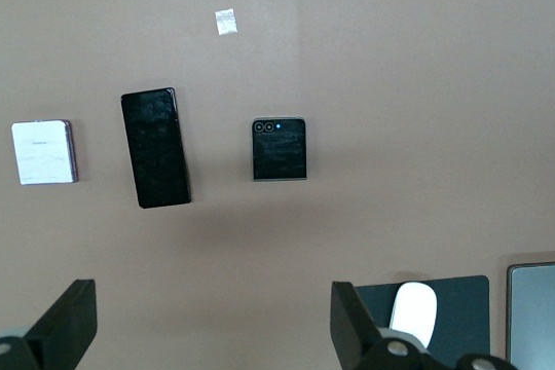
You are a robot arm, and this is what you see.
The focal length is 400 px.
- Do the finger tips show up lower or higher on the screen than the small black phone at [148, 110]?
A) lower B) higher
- A
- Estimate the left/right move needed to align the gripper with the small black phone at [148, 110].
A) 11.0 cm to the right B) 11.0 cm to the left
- B
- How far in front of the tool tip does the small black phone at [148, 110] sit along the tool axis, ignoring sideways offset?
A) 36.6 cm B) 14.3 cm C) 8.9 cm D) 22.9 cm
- A
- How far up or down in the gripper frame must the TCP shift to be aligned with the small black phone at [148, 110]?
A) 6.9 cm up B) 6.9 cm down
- A
